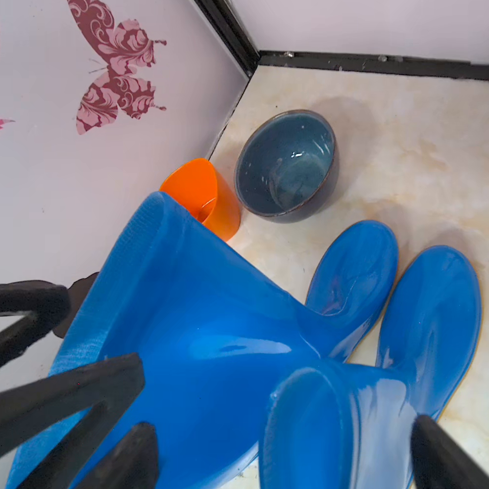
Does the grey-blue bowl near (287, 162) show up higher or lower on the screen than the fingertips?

Higher.

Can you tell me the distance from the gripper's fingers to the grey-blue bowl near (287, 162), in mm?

407 millimetres.

